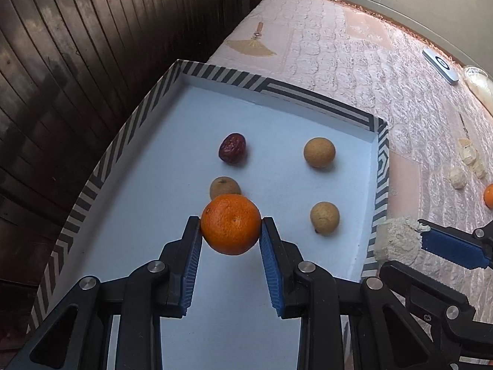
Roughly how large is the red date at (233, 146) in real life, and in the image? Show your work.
True span ≈ 2.7 cm
Edge pixels: (226, 162), (240, 134)
Span in the image = √((240 − 226)² + (162 − 134)²) = 31 px
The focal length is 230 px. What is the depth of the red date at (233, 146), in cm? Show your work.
Depth = focal length × true span / span in the image = 230 × 2.7 / 31 = 20.0 cm
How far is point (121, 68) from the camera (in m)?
0.279
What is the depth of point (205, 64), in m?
0.213
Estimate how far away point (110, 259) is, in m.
0.164
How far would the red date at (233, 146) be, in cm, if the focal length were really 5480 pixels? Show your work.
Depth = focal length × true span / span in the image = 5480 × 2.7 / 31 = 477.3 cm
